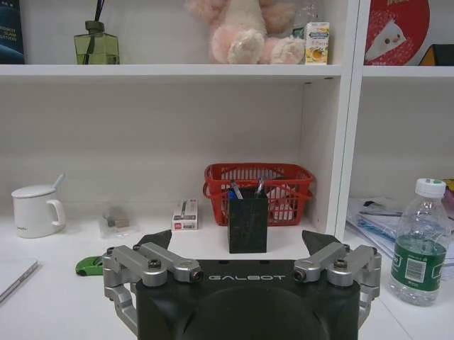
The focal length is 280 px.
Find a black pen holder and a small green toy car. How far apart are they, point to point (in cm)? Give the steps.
Black pen holder: pixel (248, 212), depth ≈ 51.1 cm
Small green toy car: pixel (90, 265), depth ≈ 45.7 cm
Offset across the image ≈ 27.8 cm
Depth offset = 51.1 - 45.7 = 5.4 cm
Total distance = √(offset across the image² + depth offset²) = √(27.8² + 5.4²) = 28.3 cm
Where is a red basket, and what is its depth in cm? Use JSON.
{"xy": [287, 180], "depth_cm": 60.0}
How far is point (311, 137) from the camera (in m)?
0.667
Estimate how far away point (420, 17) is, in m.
0.620
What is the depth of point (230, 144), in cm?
76.4
